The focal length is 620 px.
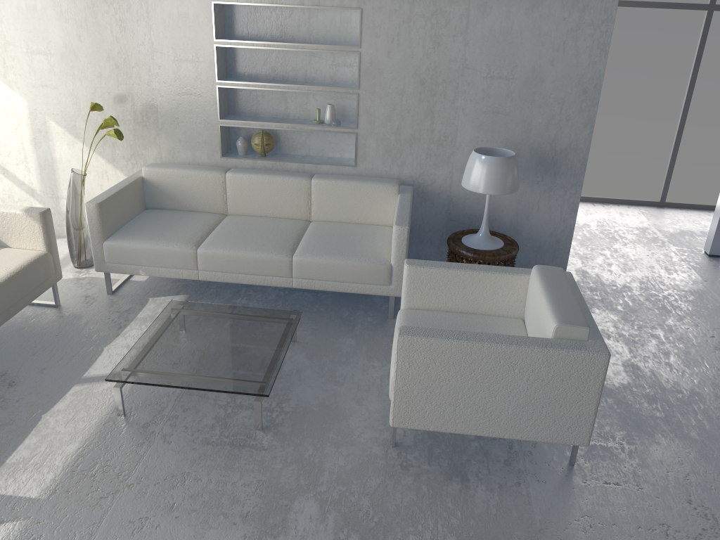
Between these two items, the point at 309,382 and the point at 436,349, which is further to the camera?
the point at 309,382

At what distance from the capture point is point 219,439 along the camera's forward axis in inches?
106

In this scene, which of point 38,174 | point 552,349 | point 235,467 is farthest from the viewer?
point 38,174

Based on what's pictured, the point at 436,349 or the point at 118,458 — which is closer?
the point at 436,349

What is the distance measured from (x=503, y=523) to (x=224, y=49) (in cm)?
334

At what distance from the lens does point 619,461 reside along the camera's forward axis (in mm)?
2652

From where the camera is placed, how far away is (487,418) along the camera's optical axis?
8.15 ft

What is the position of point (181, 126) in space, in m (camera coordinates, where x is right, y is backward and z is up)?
(-1.21, -4.21, 0.97)

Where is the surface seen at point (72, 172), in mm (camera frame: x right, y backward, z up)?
(-1814, -3938, 615)

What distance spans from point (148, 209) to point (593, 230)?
11.7 ft

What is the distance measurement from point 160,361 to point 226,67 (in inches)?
88.3

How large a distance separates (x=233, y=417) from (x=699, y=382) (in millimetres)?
2363

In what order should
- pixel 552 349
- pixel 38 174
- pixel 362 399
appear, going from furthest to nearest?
1. pixel 38 174
2. pixel 362 399
3. pixel 552 349

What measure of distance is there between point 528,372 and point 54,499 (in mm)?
1850

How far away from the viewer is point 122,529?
223 centimetres

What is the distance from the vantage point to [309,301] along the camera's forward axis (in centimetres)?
388

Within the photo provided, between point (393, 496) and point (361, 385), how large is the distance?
0.74 metres

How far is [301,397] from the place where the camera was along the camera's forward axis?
297 centimetres

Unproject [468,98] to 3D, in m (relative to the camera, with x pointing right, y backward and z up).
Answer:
(0.69, -3.93, 1.08)

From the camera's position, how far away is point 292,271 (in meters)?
3.63

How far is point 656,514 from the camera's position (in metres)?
2.39

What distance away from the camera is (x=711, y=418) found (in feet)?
9.68

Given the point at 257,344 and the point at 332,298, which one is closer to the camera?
the point at 257,344
